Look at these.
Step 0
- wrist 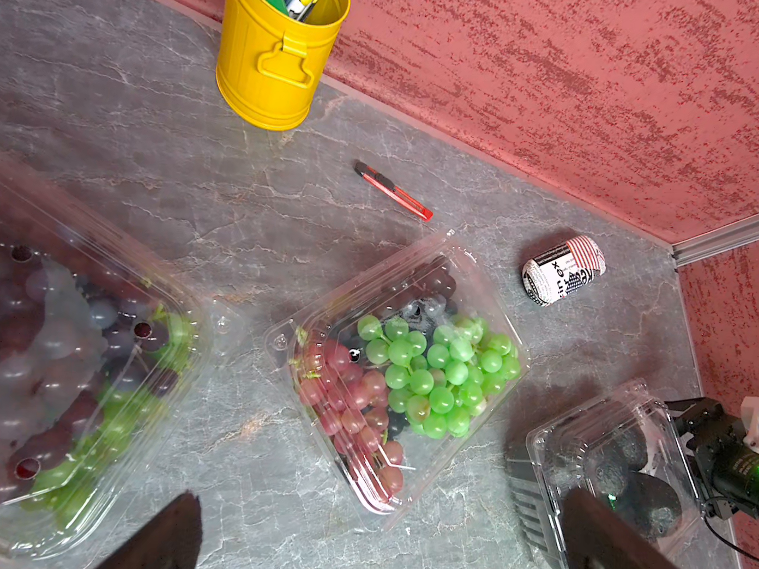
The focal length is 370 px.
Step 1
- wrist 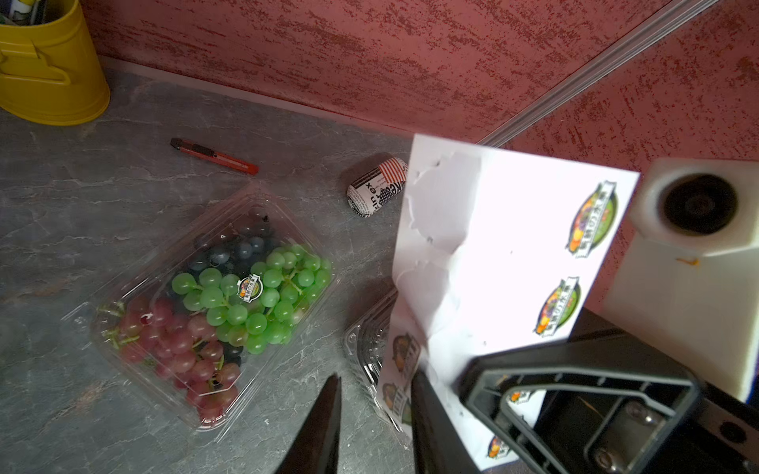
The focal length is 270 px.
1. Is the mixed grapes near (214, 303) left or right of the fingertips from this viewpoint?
left
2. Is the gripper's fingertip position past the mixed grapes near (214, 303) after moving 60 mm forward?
no
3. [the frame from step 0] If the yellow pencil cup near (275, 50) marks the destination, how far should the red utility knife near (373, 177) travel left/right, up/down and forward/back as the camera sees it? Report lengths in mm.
72 mm to the left, 54 mm up, 117 mm back
